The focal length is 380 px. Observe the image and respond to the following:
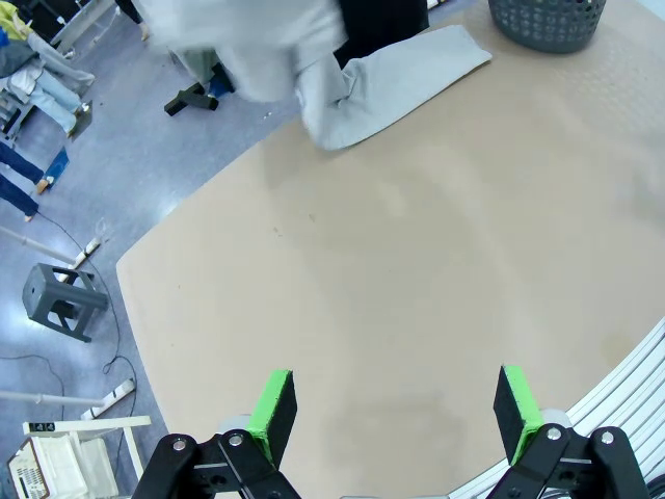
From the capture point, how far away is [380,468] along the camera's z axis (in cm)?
40.4

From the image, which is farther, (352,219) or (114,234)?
(114,234)

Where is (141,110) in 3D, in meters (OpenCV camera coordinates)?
(-1.327, -1.007, 2.266)

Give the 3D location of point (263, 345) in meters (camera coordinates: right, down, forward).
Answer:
(-0.094, 0.126, 0.501)

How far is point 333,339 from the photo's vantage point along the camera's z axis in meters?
0.472

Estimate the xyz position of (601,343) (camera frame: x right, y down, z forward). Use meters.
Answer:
(0.322, 0.106, 0.357)

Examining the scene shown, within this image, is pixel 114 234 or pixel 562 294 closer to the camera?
pixel 562 294

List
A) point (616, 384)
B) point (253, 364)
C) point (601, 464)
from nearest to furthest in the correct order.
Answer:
point (601, 464) < point (616, 384) < point (253, 364)

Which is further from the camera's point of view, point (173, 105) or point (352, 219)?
point (173, 105)

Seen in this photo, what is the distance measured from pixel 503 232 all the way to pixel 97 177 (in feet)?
8.629

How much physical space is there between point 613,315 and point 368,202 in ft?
1.179

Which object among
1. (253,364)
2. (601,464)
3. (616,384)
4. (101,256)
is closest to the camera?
(601,464)

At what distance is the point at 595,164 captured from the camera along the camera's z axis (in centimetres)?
41.5

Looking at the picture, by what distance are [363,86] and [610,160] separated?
40.2 cm

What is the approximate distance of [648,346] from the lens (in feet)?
1.083

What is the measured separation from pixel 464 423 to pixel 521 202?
0.284m

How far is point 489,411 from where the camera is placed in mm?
383

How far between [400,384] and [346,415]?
0.257 feet

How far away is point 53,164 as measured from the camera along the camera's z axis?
8.272 feet

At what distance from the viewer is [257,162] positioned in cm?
59.8

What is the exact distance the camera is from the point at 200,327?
0.543 meters

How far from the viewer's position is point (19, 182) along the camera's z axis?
8.931ft

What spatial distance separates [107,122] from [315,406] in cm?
286.7
